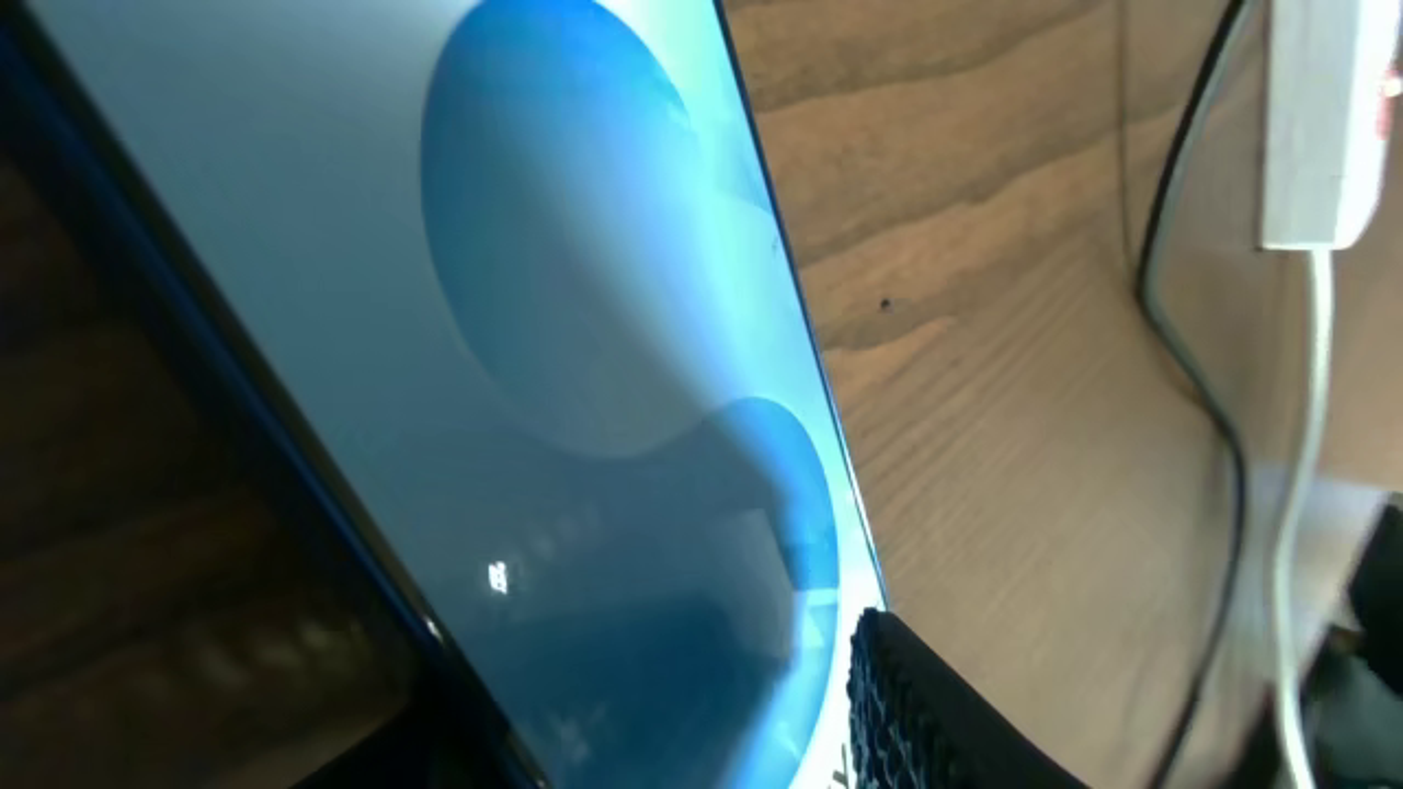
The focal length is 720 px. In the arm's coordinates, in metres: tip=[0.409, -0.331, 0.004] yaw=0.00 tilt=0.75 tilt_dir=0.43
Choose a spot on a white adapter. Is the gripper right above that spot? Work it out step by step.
White adapter: pixel (1331, 77)
Spot straight below the gripper: (632, 605)
Error right in the image ~ 0.255 m
Error up in the image ~ 0.115 m
Image right, in the arm's axes = (cos(yaw), sin(yaw)) = (cos(0.00), sin(0.00)) = (1.000, 0.000)
Image up, in the arm's axes = (-sin(yaw), cos(yaw)) = (0.000, 1.000)
Move = error right * image right + error up * image up = 0.255 * (1.000, 0.000) + 0.115 * (0.000, 1.000) = (0.255, 0.115) m
Goal = tip + move = (0.409, -0.331) + (0.255, 0.115) = (0.664, -0.216) m
Length of the move = sqrt(0.255**2 + 0.115**2) = 0.280 m
Lined up (within 0.02 m)? 0.280 >= 0.02, so no
